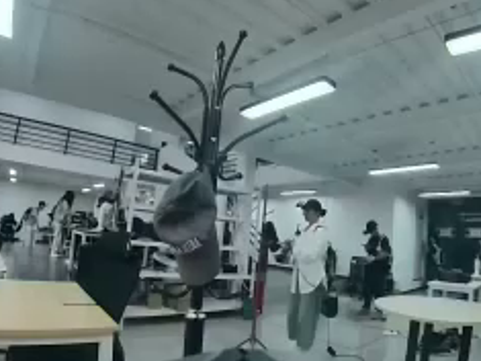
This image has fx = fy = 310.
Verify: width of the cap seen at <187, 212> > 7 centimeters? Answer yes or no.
yes
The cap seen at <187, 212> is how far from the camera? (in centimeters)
around 72.0 centimeters
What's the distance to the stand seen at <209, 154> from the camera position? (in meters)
around 0.801 meters
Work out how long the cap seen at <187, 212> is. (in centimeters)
around 27.4 centimeters
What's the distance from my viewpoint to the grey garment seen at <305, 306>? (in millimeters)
around 2843 millimeters
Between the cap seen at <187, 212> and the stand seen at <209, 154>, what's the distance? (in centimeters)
around 17.6 centimeters
